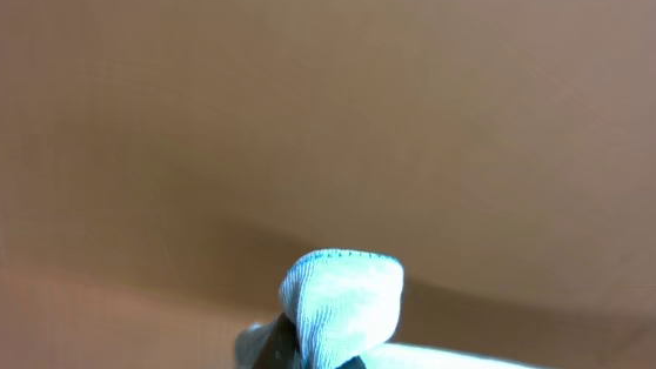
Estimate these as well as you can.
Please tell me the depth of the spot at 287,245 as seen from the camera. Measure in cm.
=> 42 centimetres
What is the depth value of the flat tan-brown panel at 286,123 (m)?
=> 0.32 metres
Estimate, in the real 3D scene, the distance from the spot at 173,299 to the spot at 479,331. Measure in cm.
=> 42 centimetres
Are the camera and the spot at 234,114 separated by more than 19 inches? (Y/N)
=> N
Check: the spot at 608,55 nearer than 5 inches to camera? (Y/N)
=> N
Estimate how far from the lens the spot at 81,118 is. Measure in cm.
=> 31 centimetres
